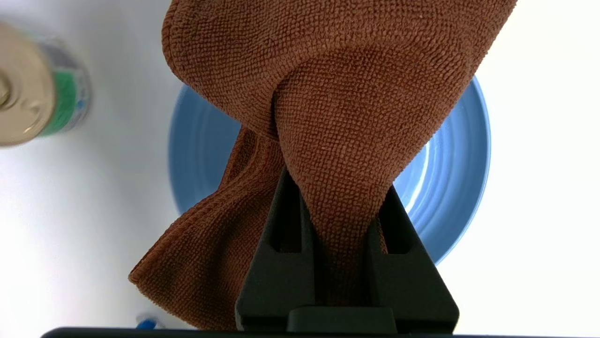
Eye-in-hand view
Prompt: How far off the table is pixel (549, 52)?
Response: 0.0 in.

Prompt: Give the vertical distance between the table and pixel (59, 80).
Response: 1.2 in.

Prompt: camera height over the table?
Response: 8.6 in.

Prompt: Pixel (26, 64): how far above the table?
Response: 1.4 in.

